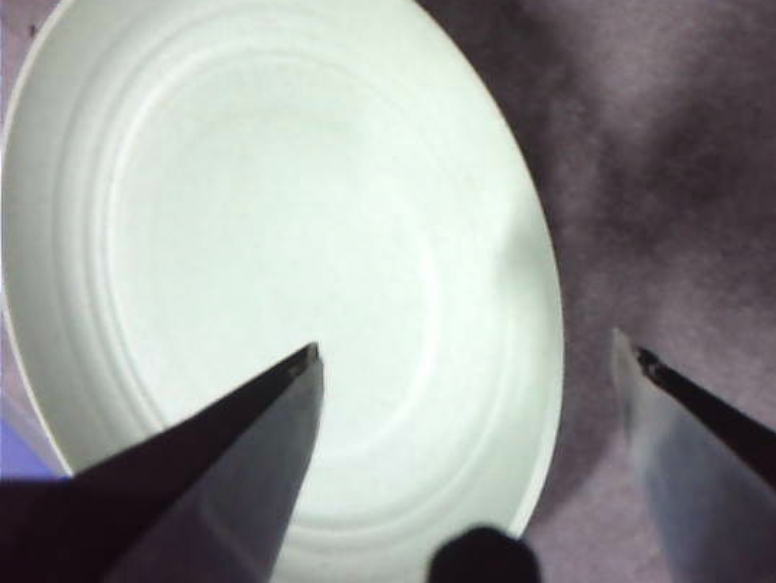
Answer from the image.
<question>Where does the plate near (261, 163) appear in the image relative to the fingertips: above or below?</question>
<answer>Above.</answer>
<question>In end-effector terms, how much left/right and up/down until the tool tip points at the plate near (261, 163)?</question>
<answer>0.064 m to the left / 0.021 m up.</answer>
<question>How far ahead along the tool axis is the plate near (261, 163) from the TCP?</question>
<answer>0.078 m.</answer>
